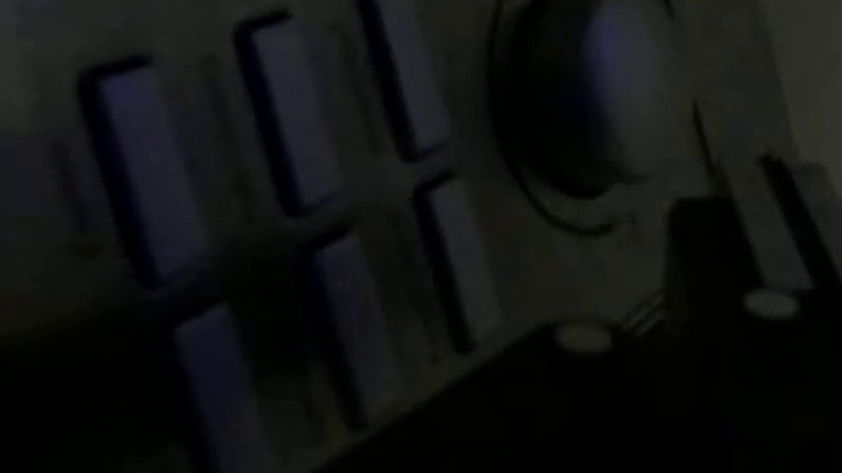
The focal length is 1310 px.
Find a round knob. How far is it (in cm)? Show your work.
Location: (588, 48)
Endpoints: (512, 98), (672, 79)
Apparent size = sqrt((672 - 512)^2 + (98 - 79)^2) = 161 px
True size ≈ 2.6 cm
Depth = focal length * true size / apparent size = 1310 * 2.6 / 161 = 21.2 cm
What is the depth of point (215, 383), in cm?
14.5
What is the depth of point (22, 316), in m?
0.129
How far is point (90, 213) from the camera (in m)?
0.136
